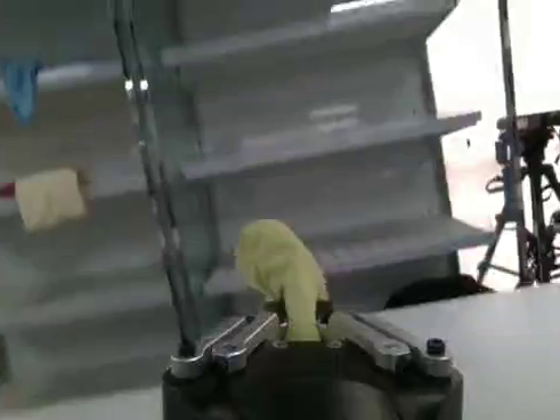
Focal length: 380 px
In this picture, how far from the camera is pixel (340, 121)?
Approx. 1.46 metres.
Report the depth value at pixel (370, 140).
Approx. 1.09 metres.
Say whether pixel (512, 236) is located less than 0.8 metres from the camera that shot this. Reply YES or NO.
NO.
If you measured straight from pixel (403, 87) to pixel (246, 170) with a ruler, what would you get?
Approx. 0.68 metres.
